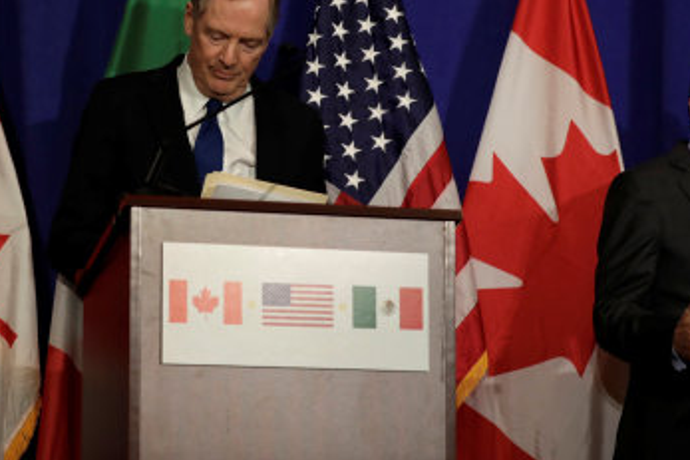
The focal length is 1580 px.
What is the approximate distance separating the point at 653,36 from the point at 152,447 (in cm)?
295

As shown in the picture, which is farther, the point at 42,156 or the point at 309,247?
the point at 42,156

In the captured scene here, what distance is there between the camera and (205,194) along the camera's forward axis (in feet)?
9.60

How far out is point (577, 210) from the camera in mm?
4704

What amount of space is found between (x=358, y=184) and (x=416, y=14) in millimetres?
678

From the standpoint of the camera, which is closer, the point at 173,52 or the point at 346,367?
the point at 346,367

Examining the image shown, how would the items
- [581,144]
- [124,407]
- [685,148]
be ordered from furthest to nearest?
[581,144] → [685,148] → [124,407]

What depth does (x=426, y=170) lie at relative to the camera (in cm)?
461

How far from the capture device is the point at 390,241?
2791 millimetres

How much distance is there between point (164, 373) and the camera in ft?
8.71

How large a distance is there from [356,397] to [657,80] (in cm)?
263

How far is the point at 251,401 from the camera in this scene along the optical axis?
8.87ft

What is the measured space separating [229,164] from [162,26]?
936 mm

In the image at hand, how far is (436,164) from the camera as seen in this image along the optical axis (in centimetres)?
462

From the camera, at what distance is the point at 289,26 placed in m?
4.84

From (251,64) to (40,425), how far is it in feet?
3.95

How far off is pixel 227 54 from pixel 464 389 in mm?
1280

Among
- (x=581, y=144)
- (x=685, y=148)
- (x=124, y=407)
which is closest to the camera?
(x=124, y=407)

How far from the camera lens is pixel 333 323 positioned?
2.75 metres

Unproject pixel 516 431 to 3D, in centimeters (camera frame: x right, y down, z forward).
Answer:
(48, 57, 455)

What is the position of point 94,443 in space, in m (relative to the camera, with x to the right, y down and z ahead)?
(-0.50, 0.43, 3.17)

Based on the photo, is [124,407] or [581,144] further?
[581,144]

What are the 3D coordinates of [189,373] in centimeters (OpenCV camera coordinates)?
(-26, 24, 267)
